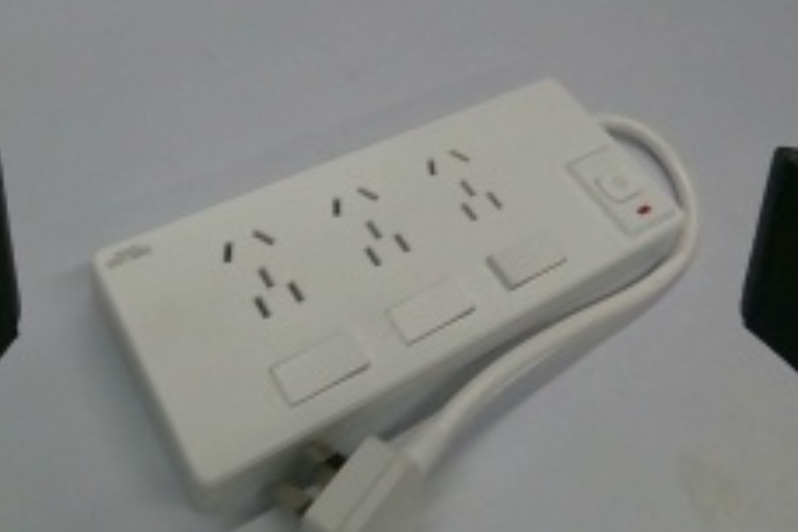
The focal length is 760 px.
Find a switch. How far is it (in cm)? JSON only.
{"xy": [330, 362], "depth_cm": 23.6}
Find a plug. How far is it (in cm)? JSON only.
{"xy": [362, 502], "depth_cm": 20.5}
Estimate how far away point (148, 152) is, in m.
0.310
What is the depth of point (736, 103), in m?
0.385
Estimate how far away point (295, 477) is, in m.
0.233
